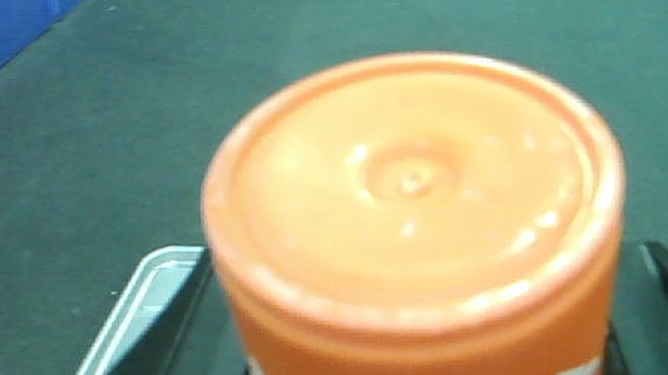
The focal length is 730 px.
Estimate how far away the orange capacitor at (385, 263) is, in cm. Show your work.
Actual size ≈ 4.1 cm
Endpoints: (214, 263), (618, 263)
Size in the image = 618 - 214 = 404 px
Depth = focal length * actual size / size in the image = 730 * 4.1 / 404 = 7.4 cm
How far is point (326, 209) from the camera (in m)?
0.074
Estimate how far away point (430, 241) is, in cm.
7.2
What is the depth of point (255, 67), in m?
0.732
